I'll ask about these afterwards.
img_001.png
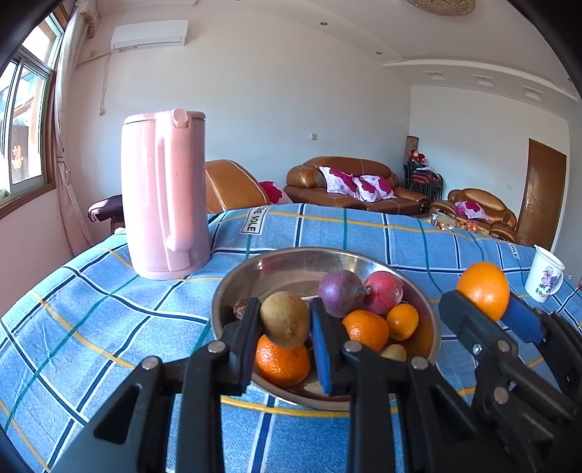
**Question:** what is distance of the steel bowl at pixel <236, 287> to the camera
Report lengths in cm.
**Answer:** approx. 24 centimeters

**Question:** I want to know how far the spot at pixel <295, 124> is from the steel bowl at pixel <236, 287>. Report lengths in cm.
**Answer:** approx. 273 centimeters

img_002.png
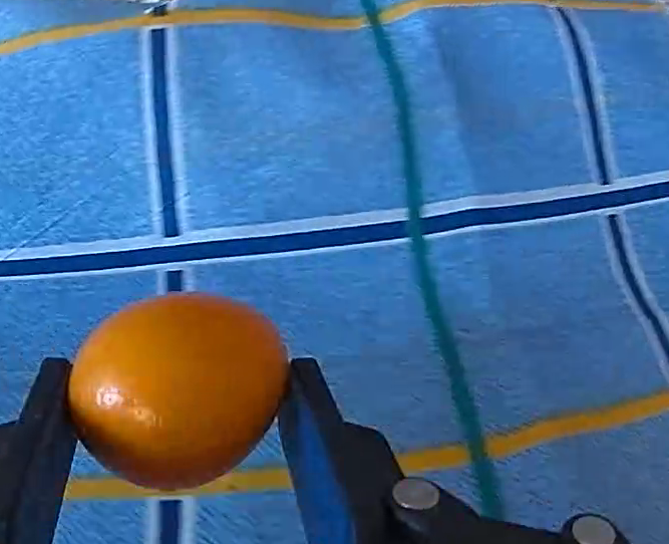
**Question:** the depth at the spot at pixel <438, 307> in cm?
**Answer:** approx. 19 centimeters

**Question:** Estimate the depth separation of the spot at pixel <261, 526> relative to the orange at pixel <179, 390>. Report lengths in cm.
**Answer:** approx. 5 centimeters

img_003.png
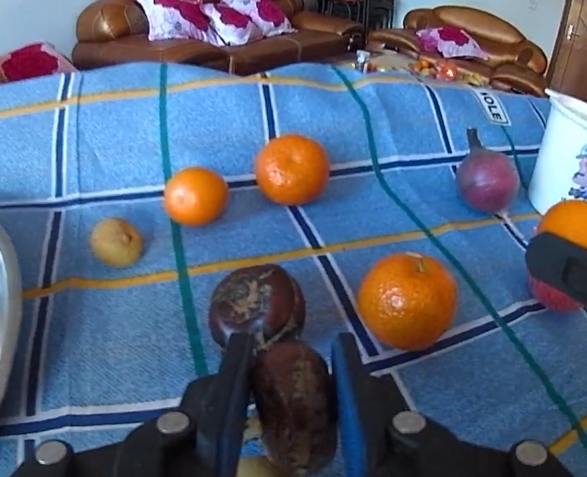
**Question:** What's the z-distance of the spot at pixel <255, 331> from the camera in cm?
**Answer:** approx. 16 centimeters

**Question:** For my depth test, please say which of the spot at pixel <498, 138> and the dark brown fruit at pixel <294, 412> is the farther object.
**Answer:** the spot at pixel <498, 138>

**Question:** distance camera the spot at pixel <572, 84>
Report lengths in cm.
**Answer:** approx. 308 centimeters

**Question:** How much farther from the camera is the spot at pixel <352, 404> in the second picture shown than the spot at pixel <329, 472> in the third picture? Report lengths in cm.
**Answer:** 3 centimeters

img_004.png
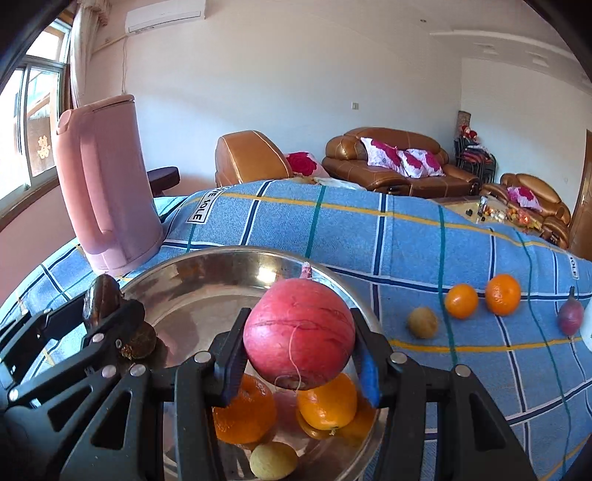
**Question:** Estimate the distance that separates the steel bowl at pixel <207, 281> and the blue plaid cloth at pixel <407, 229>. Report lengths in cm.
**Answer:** approx. 22 centimeters

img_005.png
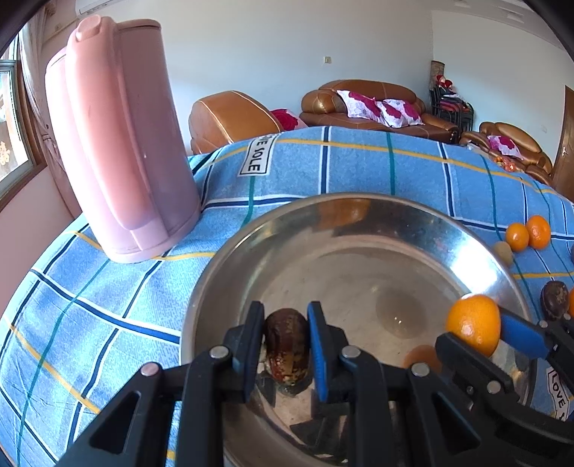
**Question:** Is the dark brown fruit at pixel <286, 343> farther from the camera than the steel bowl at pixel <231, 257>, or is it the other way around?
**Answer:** the steel bowl

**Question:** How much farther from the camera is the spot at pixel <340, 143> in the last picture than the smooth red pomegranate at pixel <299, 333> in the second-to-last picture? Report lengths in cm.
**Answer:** 18 centimeters

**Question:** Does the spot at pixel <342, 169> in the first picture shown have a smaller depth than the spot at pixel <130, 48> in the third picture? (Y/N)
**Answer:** N

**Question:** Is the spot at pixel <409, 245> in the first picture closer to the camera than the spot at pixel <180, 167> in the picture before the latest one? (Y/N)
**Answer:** Y

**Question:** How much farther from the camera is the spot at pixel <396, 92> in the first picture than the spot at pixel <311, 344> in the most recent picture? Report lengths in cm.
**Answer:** 297 centimeters

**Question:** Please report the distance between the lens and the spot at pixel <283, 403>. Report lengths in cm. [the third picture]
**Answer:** approx. 10 centimeters

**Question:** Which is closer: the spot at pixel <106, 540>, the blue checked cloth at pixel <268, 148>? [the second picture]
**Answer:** the spot at pixel <106, 540>

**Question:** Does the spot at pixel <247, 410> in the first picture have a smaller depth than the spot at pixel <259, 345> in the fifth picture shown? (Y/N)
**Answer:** N

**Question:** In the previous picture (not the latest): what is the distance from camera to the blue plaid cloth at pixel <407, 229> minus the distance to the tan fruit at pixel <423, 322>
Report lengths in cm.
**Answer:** approx. 8 centimeters

